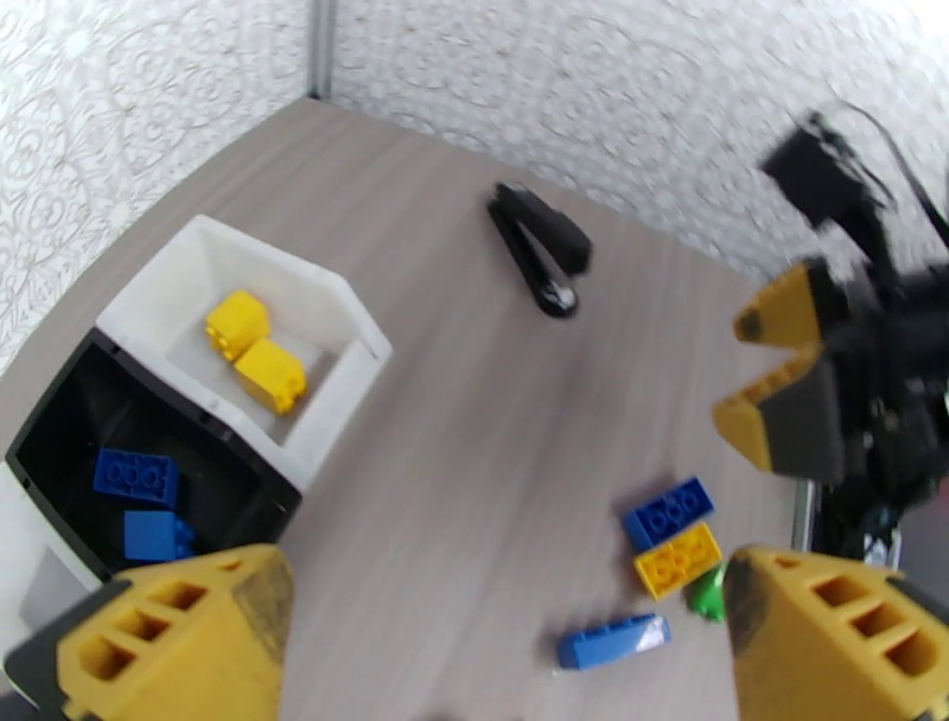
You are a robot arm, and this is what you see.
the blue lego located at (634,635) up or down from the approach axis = down
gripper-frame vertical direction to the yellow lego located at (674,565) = down
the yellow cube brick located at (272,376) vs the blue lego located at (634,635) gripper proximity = blue lego
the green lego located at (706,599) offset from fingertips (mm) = right by 140, down by 197, forward by 110
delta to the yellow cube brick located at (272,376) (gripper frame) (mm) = left by 149, down by 73, forward by 201
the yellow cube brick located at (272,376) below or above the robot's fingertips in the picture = above
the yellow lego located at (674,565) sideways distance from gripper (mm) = right by 117
